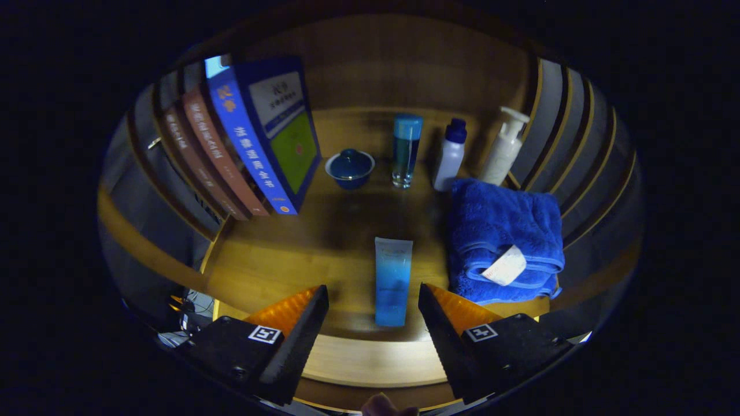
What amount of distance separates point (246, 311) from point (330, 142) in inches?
13.91

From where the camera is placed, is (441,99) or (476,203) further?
(441,99)

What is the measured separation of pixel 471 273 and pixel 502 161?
0.20 metres

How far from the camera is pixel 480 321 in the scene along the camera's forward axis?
7.7cm

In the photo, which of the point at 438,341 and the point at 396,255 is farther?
the point at 396,255

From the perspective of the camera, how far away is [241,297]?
186mm

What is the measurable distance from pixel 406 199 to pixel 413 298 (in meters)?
0.17

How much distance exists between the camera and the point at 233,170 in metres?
0.18

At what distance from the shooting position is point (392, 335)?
0.553 feet

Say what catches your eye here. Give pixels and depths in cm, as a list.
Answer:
- white pump bottle (504, 147): 21.4 cm
- folded blue towel (503, 237): 16.4 cm
- dark cap (457, 131): 21.1 cm
- tall blue-capped bottle (406, 149): 23.7 cm
- blue lidded bowl (350, 167): 26.6 cm
- blue squeeze tube (393, 281): 19.7 cm

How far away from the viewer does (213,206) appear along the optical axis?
21.5 cm

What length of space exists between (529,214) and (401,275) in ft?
0.62

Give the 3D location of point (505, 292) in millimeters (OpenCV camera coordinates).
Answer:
(138, 93, 148)

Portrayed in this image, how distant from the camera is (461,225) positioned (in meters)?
0.18

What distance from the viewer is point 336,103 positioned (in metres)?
0.26

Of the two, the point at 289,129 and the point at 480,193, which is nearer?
the point at 480,193

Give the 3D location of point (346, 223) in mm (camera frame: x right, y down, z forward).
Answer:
(-40, 13, 266)

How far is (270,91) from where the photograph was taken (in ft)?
0.48
